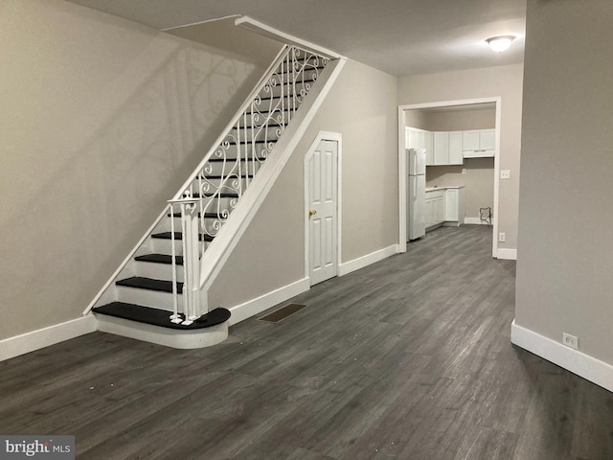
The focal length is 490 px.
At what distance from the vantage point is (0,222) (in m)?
3.51

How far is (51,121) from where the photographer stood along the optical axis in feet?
12.3

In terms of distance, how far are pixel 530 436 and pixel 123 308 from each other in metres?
3.23

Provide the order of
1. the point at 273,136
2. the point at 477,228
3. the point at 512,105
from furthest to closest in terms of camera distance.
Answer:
the point at 477,228
the point at 512,105
the point at 273,136

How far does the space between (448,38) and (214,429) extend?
443 centimetres

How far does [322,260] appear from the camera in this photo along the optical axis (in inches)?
231

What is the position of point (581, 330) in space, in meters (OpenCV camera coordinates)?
(1.81, 0.66, 3.20)

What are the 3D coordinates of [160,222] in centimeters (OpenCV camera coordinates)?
(-143, -7, 477)

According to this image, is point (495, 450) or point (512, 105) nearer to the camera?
point (495, 450)

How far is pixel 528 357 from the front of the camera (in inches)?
139

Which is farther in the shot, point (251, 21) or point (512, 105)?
point (512, 105)

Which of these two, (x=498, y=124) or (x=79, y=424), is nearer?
(x=79, y=424)

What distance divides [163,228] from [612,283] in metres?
3.78

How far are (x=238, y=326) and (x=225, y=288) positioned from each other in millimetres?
358

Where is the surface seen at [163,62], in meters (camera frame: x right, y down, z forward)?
(-1.37, -1.60, 4.66)

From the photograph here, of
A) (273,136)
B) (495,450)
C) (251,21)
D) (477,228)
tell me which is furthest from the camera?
(477,228)

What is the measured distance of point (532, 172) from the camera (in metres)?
3.53

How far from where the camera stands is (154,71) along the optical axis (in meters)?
4.57

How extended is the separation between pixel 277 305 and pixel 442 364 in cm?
198

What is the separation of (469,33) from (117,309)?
4265 mm

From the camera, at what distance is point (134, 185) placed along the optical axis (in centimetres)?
447

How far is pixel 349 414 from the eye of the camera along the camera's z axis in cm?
277

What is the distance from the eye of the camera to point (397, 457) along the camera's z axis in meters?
2.34
